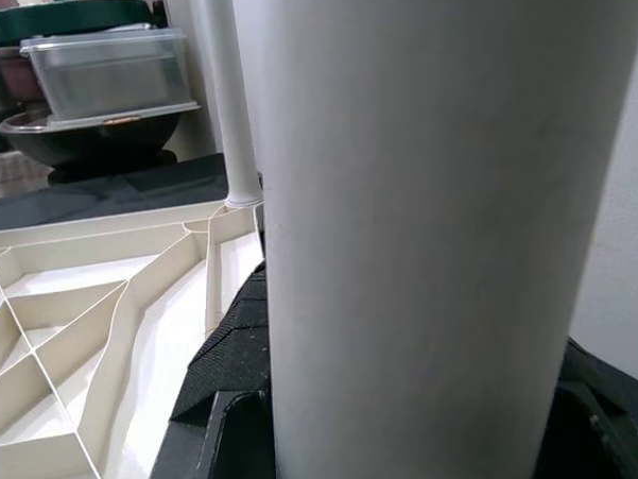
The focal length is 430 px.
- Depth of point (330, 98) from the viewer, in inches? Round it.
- 2 in from the camera.
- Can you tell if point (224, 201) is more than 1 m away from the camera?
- no
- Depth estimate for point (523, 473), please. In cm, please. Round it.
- Roughly 6 cm.
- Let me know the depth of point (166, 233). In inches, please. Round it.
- 18 in, roughly.
